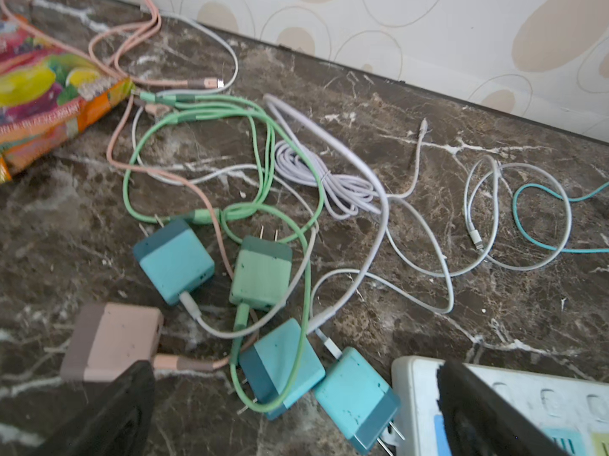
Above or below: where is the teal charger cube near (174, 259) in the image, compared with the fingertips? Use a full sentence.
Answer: In the image, the teal charger cube near (174, 259) is above the fingertips.
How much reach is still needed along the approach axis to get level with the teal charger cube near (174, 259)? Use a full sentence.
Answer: The teal charger cube near (174, 259) lies ahead of the gripper tips, along the gripper axis, by 4.2 in.
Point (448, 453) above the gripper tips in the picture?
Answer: No.
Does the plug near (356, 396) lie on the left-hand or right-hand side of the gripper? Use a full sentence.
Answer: The lateral correction needed for the plug near (356, 396) is to the right.
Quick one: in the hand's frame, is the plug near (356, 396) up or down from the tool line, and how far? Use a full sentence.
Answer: In the end effector's frame, the vertical correction needed to align with the plug near (356, 396) is 3.8 in down.
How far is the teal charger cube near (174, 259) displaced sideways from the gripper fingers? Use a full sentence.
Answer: Compared with the fingertips, the teal charger cube near (174, 259) sits off to the side by 3.3 in left.
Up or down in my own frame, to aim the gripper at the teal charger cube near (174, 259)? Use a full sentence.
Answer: In the tool frame, the vertical direction toward the teal charger cube near (174, 259) is down.
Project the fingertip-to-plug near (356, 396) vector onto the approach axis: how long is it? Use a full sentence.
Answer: The plug near (356, 396) lies ahead of the gripper tips, along the gripper axis, by 2.2 in.
